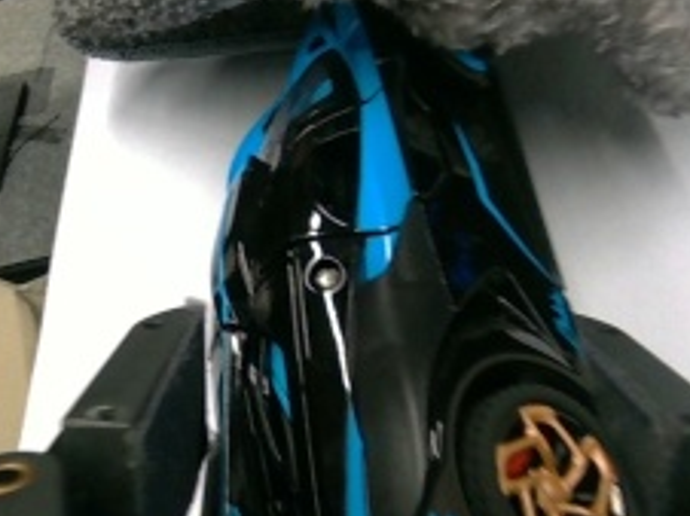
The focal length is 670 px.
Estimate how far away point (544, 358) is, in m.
0.07
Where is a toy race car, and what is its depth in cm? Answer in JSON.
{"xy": [425, 511], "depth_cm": 6.6}
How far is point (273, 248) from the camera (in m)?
0.09
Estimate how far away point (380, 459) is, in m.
0.07
